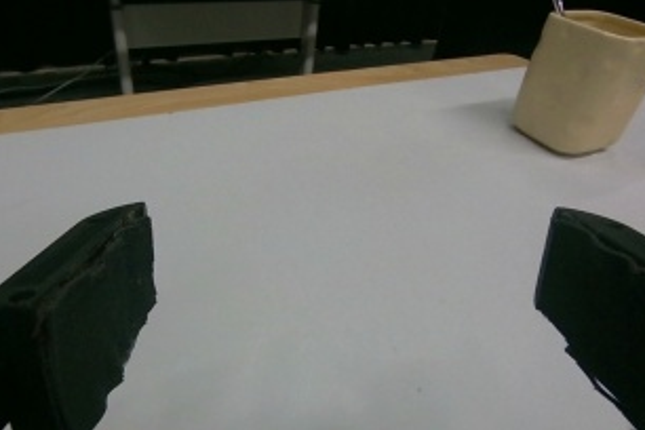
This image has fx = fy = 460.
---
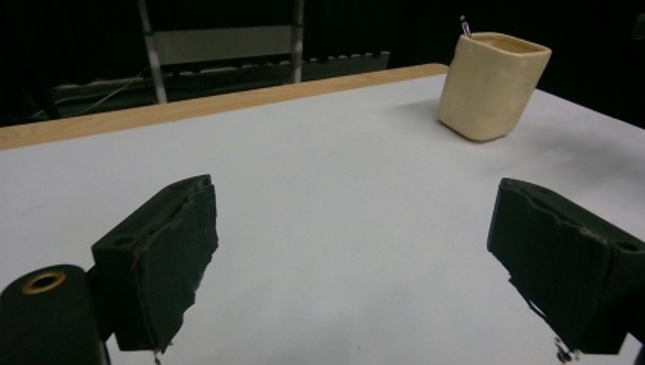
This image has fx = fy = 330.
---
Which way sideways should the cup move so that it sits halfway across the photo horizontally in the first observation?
Left.
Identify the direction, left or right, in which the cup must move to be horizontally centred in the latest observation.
Left.
